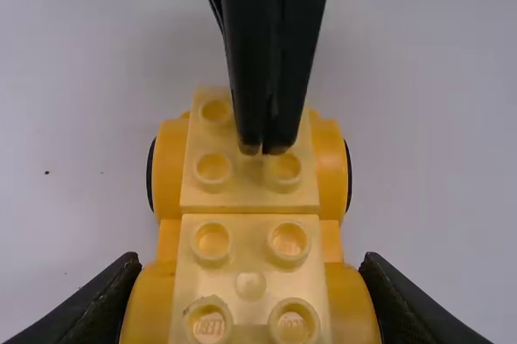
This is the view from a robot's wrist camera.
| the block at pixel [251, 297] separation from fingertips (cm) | 2.8 |
